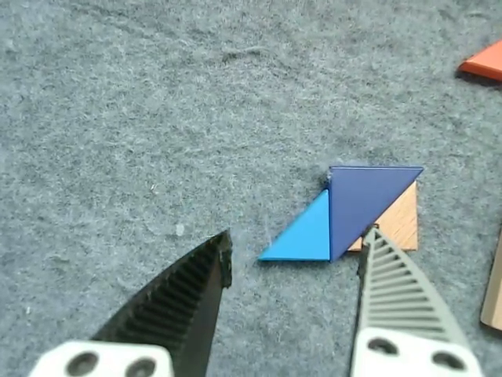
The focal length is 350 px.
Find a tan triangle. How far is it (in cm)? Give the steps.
Pixel: (398, 223)
Edges: (379, 216), (416, 215)
Size in the image = √((416 - 379)² + (216 - 215)²) = 37 px
Physical size ≈ 1.8 cm
Distance = focal length × physical size / size in the image = 350 × 1.8 / 37 = 17.0 cm
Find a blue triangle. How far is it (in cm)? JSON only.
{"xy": [303, 241], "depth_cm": 17.0}
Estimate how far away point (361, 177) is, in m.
0.17
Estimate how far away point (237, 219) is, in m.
0.18
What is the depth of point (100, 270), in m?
0.17
